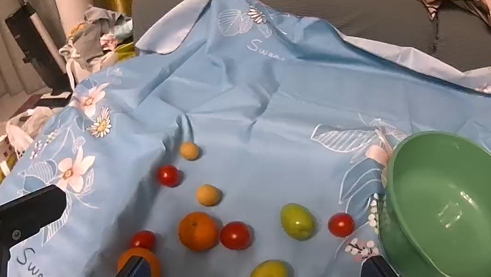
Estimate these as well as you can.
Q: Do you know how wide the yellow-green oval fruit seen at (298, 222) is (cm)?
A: 4.4 cm
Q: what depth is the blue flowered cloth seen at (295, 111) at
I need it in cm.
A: 44.5 cm
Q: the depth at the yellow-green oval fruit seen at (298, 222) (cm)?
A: 29.3 cm
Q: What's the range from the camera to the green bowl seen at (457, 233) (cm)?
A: 29.2 cm
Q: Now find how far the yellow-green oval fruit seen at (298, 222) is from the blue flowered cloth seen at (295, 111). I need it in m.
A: 0.216 m
